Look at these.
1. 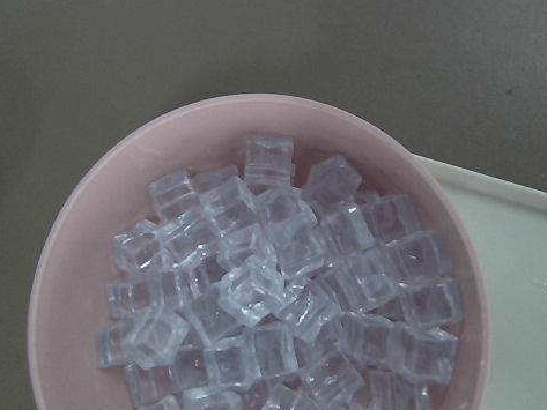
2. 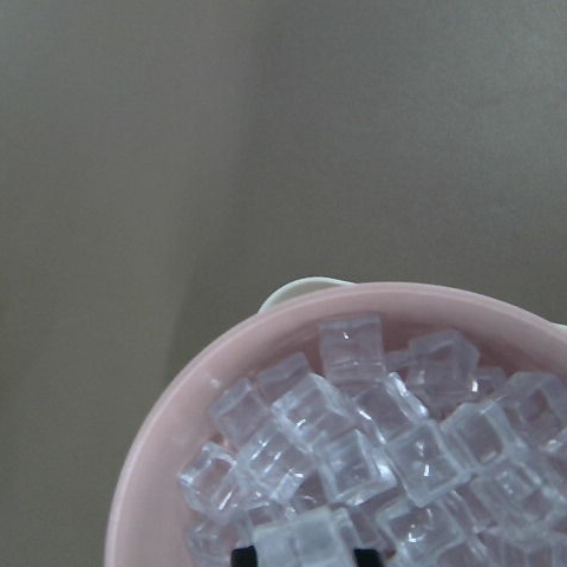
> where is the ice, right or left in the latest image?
right
